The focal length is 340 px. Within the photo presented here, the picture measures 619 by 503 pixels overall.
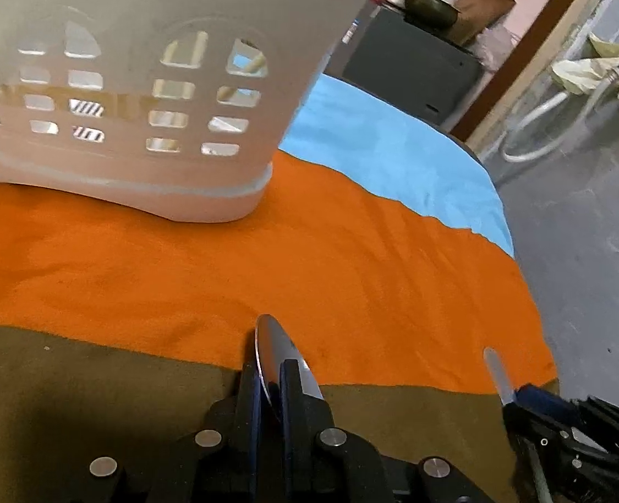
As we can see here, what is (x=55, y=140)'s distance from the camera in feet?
0.351

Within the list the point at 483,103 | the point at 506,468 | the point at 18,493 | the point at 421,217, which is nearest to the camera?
the point at 18,493

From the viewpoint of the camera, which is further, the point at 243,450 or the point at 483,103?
the point at 483,103

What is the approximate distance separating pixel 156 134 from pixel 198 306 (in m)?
0.074

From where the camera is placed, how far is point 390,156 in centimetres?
31.1

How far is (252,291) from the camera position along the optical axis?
0.155 metres

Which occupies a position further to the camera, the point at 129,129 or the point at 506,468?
the point at 506,468

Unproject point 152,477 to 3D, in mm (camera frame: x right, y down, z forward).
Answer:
(-35, 52, 58)

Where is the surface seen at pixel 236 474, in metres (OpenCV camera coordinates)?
(-0.015, 0.049, 0.062)

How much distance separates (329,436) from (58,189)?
159 millimetres

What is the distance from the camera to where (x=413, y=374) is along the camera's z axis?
16.9 centimetres

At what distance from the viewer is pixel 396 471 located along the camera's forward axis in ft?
0.218

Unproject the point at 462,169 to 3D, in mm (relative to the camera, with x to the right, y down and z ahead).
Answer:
(191, -104, 381)

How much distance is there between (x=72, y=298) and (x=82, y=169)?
5.9 cm

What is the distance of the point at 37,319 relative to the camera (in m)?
0.096

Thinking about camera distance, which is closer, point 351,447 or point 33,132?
point 351,447

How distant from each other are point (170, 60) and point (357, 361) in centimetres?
14.9

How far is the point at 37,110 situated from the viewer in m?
0.093

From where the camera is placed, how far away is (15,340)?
0.087 meters

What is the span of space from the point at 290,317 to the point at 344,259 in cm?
5.8

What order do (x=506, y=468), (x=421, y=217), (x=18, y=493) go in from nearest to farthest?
(x=18, y=493) → (x=506, y=468) → (x=421, y=217)

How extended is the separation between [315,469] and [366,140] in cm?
28.7

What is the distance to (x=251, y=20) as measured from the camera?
0.084 meters
